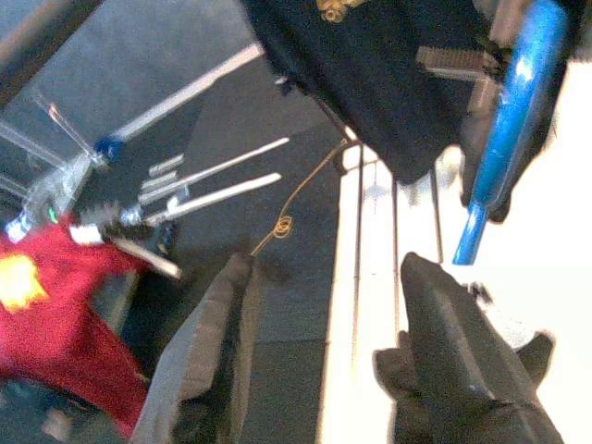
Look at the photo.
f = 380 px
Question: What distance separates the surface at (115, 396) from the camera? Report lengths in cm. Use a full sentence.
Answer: Measured from the camera, the surface at (115, 396) is 111.4 cm away.

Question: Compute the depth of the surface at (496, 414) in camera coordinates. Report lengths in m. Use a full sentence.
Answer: The surface at (496, 414) has a depth from the camera of 0.061 m.

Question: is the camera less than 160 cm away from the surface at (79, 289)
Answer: yes

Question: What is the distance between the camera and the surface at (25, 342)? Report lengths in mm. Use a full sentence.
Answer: Seen from the camera, the surface at (25, 342) lies at a depth of 959 mm.

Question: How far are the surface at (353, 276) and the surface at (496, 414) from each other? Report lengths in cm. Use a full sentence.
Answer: The 3D distance between the surface at (353, 276) and the surface at (496, 414) comes to 105.0 cm.

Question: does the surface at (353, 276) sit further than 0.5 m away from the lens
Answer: yes

